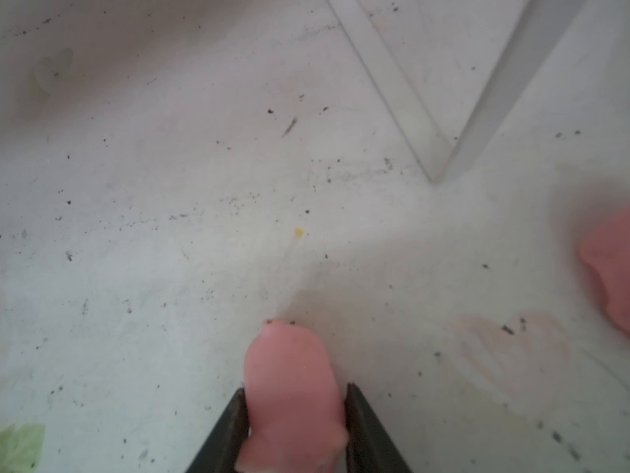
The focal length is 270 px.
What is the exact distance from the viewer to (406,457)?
9.0cm

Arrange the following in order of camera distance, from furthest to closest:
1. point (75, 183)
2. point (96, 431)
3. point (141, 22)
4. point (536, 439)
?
point (141, 22) > point (75, 183) > point (96, 431) > point (536, 439)

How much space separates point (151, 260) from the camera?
12.5 cm

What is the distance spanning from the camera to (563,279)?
9.7 cm

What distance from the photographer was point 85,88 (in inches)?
6.45

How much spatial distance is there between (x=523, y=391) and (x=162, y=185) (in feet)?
0.565

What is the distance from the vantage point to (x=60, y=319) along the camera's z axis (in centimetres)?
12.5

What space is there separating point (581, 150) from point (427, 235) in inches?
2.44

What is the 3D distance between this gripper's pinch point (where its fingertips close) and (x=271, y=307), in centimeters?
3.4

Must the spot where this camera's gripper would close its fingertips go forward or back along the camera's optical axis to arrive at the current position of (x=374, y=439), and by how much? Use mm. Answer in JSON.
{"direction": "back", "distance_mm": 25}

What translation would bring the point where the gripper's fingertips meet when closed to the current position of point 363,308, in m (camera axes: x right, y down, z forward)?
(0.026, -0.029, 0.013)

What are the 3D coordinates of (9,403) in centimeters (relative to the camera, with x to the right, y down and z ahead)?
(-15.4, 7.8, 11.8)

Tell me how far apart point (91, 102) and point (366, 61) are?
0.547 ft

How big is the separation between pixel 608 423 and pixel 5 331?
261mm

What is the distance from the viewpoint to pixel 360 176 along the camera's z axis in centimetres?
11.9

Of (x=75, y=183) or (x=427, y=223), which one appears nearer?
(x=427, y=223)

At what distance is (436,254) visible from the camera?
4.15 inches

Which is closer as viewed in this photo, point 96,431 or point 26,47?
point 96,431

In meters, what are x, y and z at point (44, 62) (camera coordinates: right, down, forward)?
(-0.190, -0.114, 0.178)

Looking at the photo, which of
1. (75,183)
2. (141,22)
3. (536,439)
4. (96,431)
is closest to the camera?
(536,439)

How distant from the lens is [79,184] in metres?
0.145

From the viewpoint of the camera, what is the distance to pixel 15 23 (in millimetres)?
196

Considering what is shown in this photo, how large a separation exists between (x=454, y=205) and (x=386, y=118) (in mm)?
47

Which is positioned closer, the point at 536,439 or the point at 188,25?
the point at 536,439

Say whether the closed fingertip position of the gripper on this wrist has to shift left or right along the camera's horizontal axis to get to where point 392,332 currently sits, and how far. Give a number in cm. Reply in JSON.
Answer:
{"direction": "right", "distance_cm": 3.7}

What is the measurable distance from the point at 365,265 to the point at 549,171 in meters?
0.075

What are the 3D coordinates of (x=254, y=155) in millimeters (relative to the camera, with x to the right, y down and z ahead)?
(-30, -37, 130)
